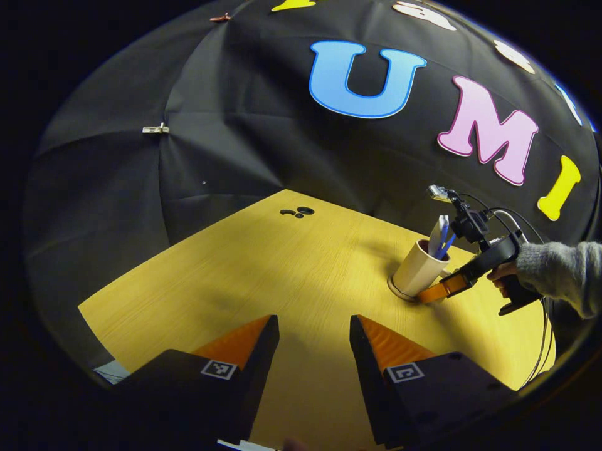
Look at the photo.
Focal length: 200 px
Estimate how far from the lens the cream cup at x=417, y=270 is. 11.8 inches
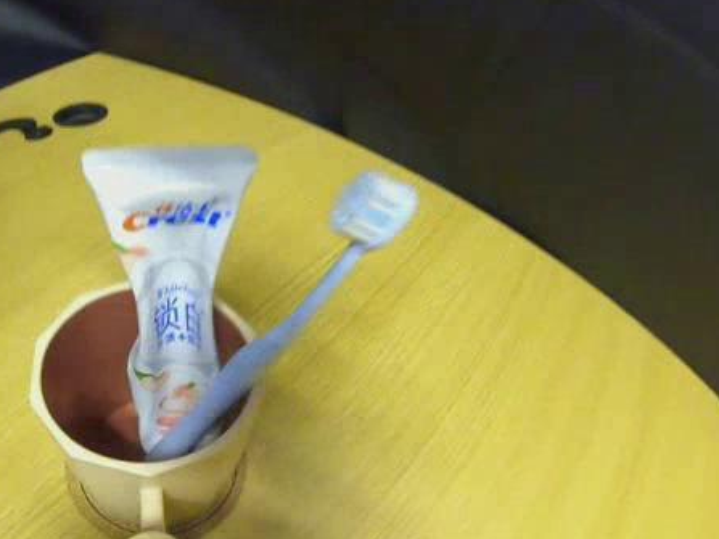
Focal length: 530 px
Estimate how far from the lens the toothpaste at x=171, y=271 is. 6.1 inches
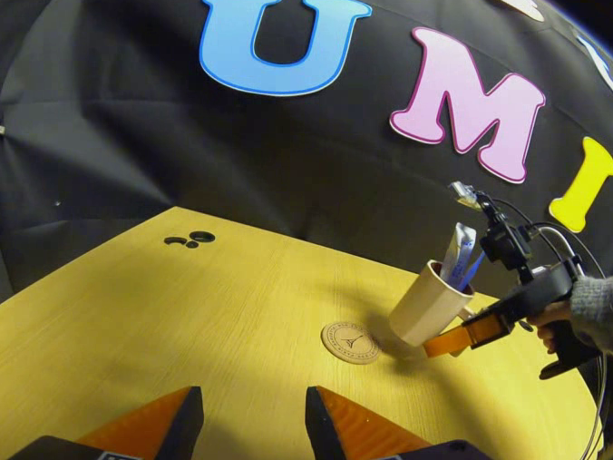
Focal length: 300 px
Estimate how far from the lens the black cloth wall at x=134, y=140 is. 21.2 inches
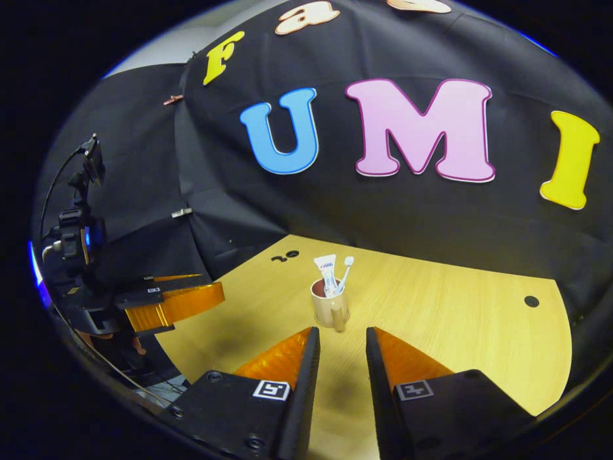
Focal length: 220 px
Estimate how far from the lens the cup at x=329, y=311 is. 16.8 inches
